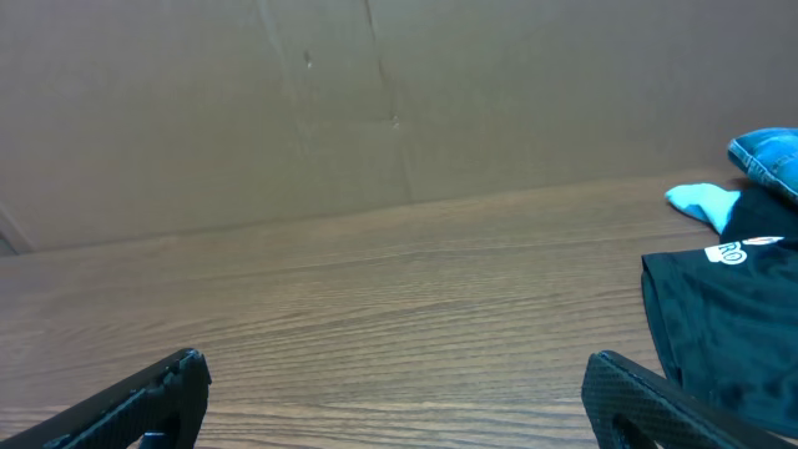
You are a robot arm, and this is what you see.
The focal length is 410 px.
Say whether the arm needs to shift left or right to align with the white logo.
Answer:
right
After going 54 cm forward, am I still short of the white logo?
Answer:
no
